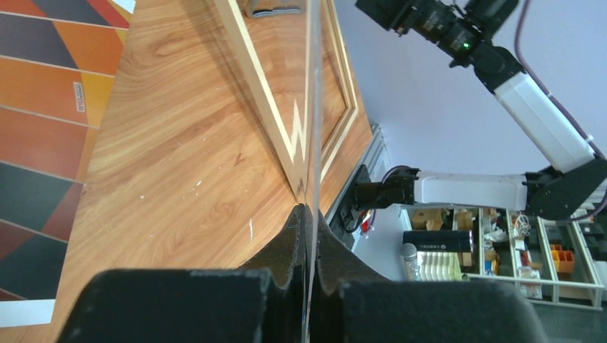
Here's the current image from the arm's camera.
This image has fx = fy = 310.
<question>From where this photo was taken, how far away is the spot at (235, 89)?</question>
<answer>16.9in</answer>
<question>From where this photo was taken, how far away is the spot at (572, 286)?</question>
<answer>142.3in</answer>
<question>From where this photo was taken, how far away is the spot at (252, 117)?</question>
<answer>17.8in</answer>
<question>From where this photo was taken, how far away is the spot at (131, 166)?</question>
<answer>11.7in</answer>
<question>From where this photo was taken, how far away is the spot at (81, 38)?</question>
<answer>10.4in</answer>
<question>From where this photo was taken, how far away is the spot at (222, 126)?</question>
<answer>15.8in</answer>
